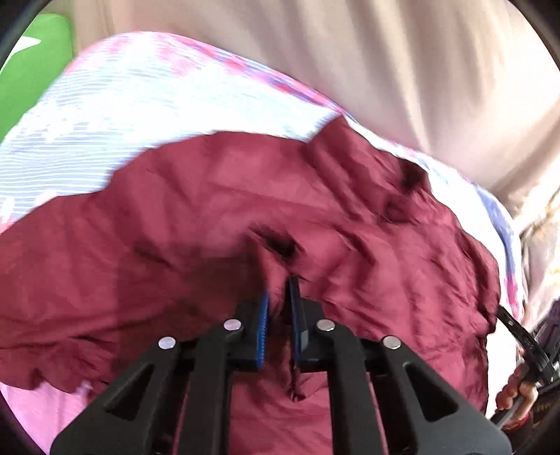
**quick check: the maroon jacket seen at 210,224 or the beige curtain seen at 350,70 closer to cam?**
the maroon jacket

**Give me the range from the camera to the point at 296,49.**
21.7cm

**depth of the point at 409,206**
19.5cm

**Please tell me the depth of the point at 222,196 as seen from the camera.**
16.2cm

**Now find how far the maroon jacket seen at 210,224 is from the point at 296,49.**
25.7cm

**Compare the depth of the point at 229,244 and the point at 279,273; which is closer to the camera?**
the point at 279,273

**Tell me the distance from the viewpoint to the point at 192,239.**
14.5cm

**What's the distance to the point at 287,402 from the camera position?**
10.1cm

